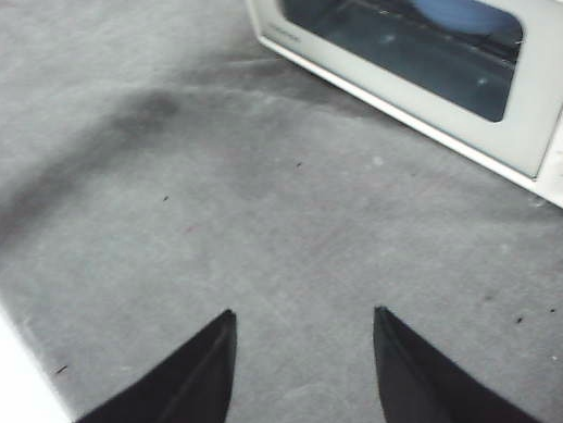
pixel (405, 368) camera distance (mm):
91
3D dist pixel (508, 234) to pixel (436, 240) (mm):
52
camera range to pixel (436, 240) (mm):
370
